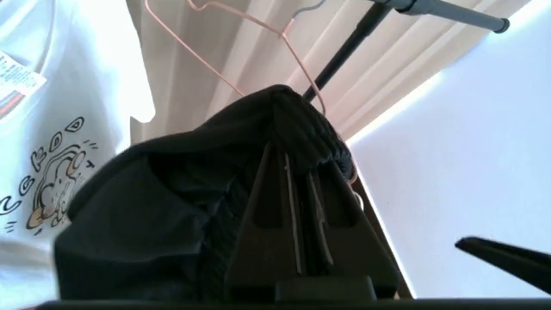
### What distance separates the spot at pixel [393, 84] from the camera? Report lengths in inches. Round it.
48 inches

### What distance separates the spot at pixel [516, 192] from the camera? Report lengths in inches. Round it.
41 inches

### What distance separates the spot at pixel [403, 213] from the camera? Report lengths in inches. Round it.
56 inches

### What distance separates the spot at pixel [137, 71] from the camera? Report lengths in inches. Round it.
20 inches

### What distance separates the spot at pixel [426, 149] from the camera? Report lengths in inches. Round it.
52 inches

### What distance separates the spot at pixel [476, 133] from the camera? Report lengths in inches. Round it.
45 inches

